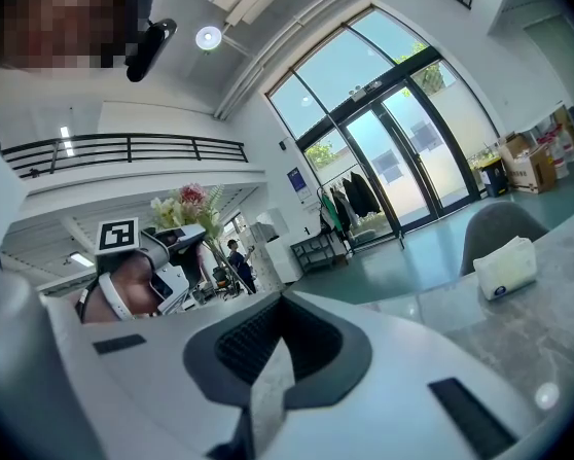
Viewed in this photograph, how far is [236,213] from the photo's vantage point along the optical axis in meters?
5.05

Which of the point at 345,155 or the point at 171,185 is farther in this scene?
the point at 345,155

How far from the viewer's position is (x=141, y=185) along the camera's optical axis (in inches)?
65.76

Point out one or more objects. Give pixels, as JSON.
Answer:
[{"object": "flowers", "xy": [188, 208]}, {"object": "white pack", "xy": [504, 266]}]

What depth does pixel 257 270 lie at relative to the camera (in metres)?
4.26

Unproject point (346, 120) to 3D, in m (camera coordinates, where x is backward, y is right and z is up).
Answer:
(-2.641, 1.206, 2.177)

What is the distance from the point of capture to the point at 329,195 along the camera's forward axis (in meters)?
3.06

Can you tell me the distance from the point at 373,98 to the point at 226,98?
3587 mm

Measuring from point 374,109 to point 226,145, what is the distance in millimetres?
3457

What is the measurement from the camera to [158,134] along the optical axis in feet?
7.18

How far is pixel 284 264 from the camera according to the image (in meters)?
3.51

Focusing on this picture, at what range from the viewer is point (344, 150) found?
285.4 cm

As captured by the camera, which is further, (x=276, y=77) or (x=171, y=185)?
(x=276, y=77)

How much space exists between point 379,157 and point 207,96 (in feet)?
15.97

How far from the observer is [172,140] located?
244.2 centimetres

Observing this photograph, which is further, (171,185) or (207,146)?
(207,146)

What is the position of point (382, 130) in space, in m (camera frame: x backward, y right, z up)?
(-2.360, 1.799, 1.843)

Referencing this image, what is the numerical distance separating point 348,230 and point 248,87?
4243 millimetres
